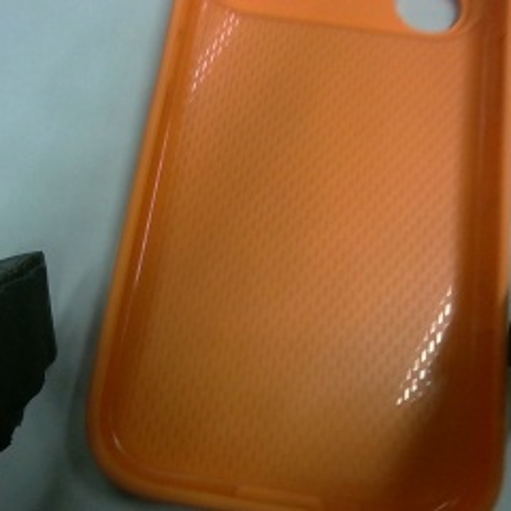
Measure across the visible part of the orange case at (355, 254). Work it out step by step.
Physical size ≈ 8.0 cm
Opposite edges: (119, 249), (508, 258)
Size in pixels = sqrt((508 - 119)^2 + (258 - 249)^2) = 389 px
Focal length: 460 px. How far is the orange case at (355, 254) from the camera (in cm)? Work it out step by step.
Distance from the camera = focal length * physical size / size in pixels = 460 * 8.0 / 389 = 9.5 cm
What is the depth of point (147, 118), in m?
0.108
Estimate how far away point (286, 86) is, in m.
0.108
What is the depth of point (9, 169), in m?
0.105
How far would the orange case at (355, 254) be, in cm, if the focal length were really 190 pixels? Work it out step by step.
Distance from the camera = focal length * physical size / size in pixels = 190 * 8.0 / 389 = 3.9 cm
